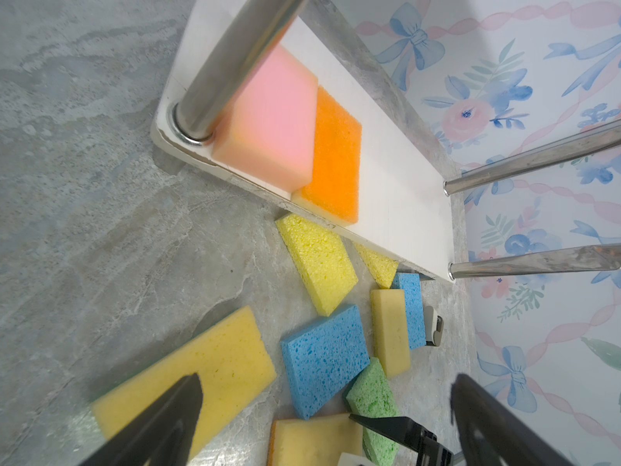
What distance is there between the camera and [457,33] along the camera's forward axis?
0.499 metres

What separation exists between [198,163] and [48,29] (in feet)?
0.442

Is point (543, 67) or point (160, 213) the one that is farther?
point (543, 67)

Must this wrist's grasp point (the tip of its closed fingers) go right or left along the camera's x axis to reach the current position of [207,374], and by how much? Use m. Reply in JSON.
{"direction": "left", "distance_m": 0.084}

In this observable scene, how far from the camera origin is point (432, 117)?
67.6 centimetres

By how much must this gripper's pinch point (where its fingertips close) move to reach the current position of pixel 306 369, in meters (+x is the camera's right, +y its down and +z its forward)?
(-0.009, 0.082, 0.177)

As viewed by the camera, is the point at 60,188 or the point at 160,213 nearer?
the point at 60,188

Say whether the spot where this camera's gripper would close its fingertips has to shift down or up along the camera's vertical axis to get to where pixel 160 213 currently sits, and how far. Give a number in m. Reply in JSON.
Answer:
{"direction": "up", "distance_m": 0.066}

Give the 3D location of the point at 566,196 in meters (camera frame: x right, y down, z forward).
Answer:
(0.691, -0.092, 0.659)

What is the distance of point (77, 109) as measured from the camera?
19.9 cm

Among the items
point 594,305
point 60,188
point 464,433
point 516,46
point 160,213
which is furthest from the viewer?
point 594,305

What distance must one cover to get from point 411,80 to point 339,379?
60.9cm

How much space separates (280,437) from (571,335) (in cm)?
72.7

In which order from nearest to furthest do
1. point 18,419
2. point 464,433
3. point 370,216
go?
point 464,433
point 18,419
point 370,216

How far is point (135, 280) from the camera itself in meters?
0.203

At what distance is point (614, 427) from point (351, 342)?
2.104 feet

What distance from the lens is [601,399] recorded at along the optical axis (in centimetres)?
51.0

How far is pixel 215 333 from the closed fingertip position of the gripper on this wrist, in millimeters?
147

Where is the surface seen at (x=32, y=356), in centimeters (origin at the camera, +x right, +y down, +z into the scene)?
(-16.4, 6.9, 16.4)

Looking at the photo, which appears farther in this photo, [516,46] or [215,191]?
[516,46]

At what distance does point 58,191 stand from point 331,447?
0.320 meters

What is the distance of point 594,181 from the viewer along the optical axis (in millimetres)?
625

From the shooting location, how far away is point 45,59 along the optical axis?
193 millimetres

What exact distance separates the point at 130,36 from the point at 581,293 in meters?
0.922

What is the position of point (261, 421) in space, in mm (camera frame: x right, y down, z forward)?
(-45, 167, 246)

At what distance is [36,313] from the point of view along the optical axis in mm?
168

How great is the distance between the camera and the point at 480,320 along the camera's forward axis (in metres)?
0.723
